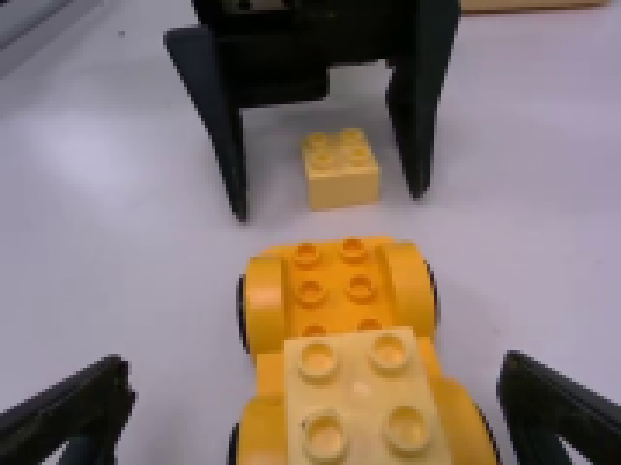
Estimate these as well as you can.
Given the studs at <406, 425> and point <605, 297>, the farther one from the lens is point <605, 297>.
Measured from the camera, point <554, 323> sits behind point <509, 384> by 43 mm.
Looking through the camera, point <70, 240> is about 177 mm away.
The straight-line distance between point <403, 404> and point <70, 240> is 168 mm.
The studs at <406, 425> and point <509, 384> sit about 32 mm from each other.
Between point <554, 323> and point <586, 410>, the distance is 78 mm.
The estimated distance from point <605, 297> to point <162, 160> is 219 mm.
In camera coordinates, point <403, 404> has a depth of 77 mm.
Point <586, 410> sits 65 mm from the camera.
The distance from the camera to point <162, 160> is 217 mm.
